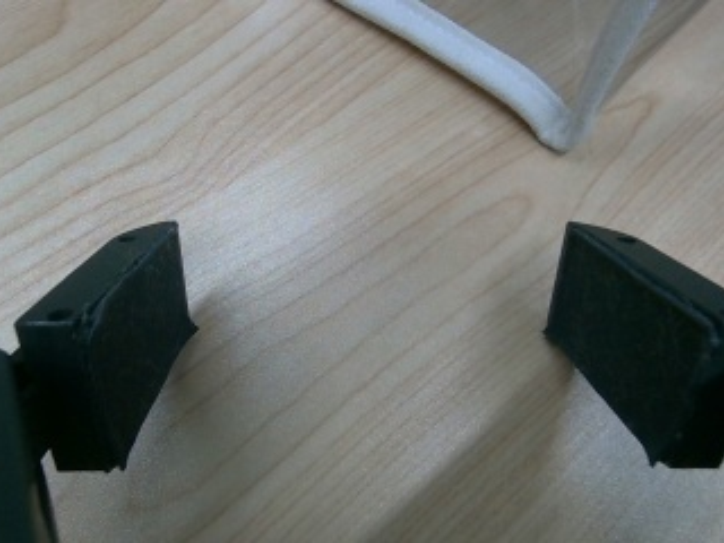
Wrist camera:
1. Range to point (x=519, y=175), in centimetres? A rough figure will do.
Its depth is about 13 cm.
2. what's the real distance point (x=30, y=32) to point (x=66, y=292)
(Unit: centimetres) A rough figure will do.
Somewhere around 12 cm.
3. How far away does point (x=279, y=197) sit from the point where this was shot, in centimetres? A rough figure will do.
Approximately 12 cm.
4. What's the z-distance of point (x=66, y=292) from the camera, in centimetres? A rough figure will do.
Estimated at 7 cm.
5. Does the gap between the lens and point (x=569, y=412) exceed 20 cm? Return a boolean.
false
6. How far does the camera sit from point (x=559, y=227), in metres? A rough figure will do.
It's about 0.12 m away.
